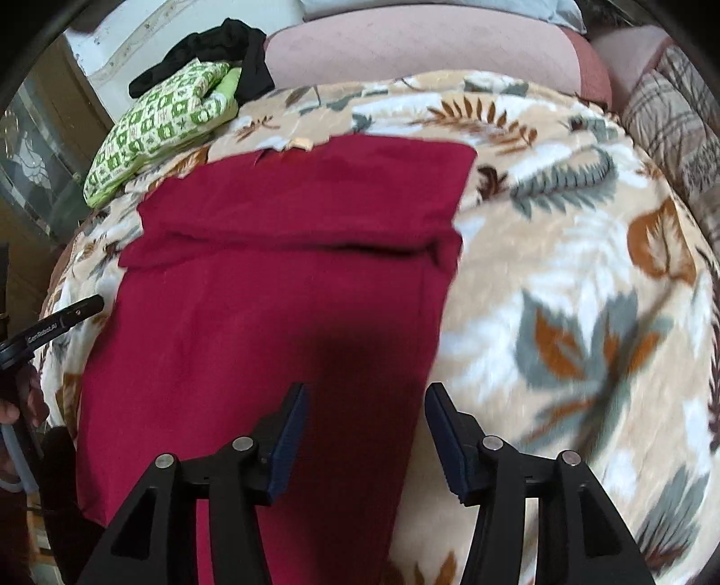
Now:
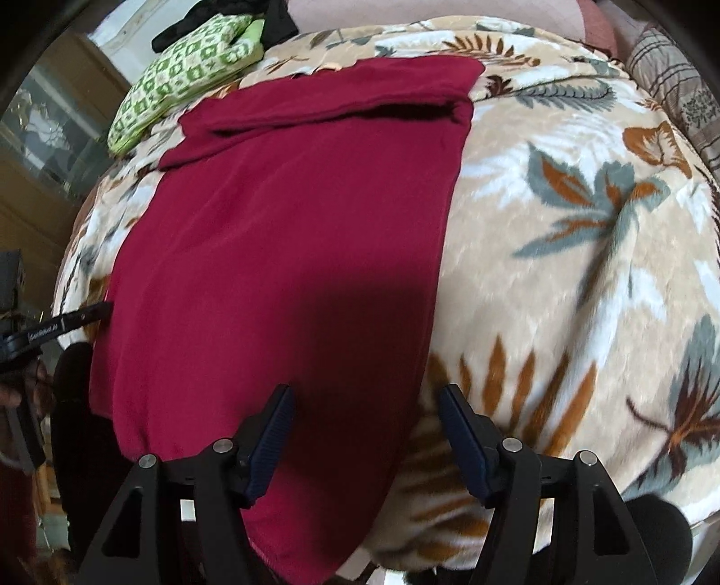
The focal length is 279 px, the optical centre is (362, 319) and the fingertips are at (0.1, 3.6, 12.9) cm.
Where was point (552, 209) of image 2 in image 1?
[537, 395]
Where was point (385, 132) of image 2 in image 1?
[355, 278]
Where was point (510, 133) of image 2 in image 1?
[502, 276]
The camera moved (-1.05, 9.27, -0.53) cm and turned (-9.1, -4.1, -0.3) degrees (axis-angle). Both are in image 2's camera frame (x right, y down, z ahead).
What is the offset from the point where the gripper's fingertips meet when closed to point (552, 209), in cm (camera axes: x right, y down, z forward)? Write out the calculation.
Match in image 1: (537, 395)
Lens distortion: too large to triangulate
Depth by eye ≈ 13.6 cm
Right of the camera ≈ 12.1 cm
Down from the camera ≈ -7.0 cm
From the fingertips = (right, down, depth) - fingertips = (12.1, -7.0, 13.6) - (0.1, 3.6, 12.9) = (12.0, -10.6, 0.7) cm
Would the fingertips close on that exact spot? no
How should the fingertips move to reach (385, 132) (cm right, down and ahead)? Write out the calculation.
Match in image 1: (355, 278)
Lens distortion: too large to triangulate
Depth by eye ≈ 18.4 cm
Right of the camera ≈ 1.9 cm
Down from the camera ≈ -14.8 cm
From the fingertips = (right, down, depth) - fingertips = (1.9, -14.8, 18.4) - (0.1, 3.6, 12.9) = (1.8, -18.4, 5.5) cm
Would the fingertips close on that exact spot? no
